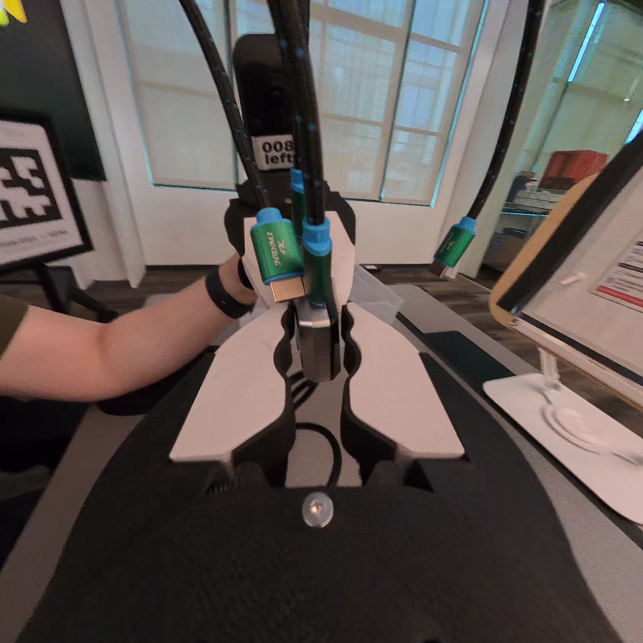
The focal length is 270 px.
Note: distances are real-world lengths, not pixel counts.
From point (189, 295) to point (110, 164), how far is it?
2.50 metres

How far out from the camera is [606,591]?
0.799ft

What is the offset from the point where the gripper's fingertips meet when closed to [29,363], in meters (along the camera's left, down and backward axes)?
(0.322, 0.054, -0.154)

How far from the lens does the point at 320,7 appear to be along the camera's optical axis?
215.9cm

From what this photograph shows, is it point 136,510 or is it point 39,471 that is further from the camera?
point 39,471

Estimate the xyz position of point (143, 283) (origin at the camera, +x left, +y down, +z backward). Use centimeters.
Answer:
(158.4, -33.8, -239.6)

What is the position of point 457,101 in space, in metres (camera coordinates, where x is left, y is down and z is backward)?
(-1.419, -2.289, -2.805)

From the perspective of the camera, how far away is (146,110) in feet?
7.06

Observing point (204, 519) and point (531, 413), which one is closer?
point (204, 519)

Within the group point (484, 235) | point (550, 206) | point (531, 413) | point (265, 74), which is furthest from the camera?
point (484, 235)

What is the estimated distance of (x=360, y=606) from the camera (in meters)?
0.04

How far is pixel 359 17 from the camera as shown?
2.26m

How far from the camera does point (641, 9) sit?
2.86 meters

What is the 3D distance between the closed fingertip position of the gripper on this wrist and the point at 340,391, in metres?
0.31

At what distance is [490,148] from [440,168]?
0.50 meters

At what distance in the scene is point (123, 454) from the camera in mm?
63

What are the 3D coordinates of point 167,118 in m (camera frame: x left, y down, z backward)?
(1.264, -1.667, -2.210)

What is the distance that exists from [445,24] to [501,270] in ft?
8.37

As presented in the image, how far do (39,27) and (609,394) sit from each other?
3.06 metres

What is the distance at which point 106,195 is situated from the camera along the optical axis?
2003mm

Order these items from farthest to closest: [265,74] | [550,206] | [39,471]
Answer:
[550,206] → [39,471] → [265,74]

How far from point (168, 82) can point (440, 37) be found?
2447 millimetres

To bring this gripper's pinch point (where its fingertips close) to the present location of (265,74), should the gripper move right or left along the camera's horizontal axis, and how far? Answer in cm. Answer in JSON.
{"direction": "left", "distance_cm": 3.3}

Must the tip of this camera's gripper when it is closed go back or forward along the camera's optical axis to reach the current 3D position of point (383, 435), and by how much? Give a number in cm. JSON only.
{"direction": "back", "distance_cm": 7.8}

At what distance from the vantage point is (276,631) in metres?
0.04

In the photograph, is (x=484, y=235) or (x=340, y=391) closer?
(x=340, y=391)

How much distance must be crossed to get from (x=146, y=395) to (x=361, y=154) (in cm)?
308.4
